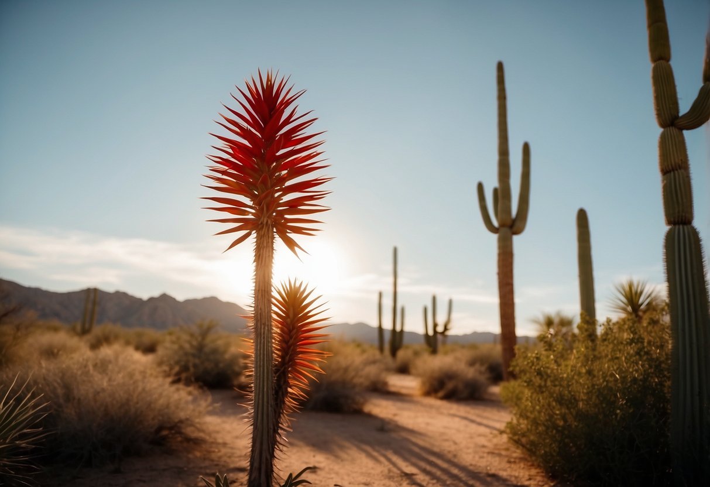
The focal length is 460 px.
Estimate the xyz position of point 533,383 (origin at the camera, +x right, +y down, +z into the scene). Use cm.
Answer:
(253, 198, 657)

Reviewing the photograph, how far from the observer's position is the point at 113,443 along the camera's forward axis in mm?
6016

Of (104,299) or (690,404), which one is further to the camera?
(104,299)

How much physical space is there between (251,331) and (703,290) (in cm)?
515

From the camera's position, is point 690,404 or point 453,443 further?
point 453,443

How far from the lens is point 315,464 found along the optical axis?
6719mm

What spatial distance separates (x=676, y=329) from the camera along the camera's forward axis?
5.33 m

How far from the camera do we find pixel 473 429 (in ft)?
32.9

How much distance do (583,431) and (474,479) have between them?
1.64m

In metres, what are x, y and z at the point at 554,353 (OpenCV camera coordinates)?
(3.07, 1.70, 7.14)

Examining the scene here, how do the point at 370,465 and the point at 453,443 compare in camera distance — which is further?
the point at 453,443

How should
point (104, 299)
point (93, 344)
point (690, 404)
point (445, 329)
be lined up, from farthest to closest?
1. point (104, 299)
2. point (445, 329)
3. point (93, 344)
4. point (690, 404)

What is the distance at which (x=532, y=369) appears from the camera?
6.62 meters

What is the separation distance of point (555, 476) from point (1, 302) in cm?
1056

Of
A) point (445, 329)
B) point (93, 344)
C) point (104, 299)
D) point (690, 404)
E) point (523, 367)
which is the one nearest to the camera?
point (690, 404)

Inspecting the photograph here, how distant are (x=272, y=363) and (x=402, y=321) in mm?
23117

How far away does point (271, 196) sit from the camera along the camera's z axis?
315 cm

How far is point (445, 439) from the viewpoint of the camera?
8.93 metres

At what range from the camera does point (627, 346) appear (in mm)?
6000

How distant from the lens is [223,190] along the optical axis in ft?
10.1

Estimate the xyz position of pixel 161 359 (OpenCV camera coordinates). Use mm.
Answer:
(-6001, 3599, 14359)

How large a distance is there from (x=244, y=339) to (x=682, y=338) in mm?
4909

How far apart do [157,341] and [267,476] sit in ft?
81.0
